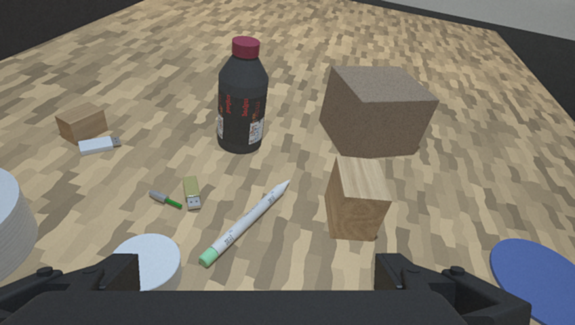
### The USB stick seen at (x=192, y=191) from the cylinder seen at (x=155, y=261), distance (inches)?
3.8

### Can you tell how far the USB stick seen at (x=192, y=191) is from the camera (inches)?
13.8

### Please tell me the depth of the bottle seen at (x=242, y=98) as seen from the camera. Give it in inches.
14.7

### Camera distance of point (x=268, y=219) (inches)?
13.8

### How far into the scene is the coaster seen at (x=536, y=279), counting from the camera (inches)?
13.1

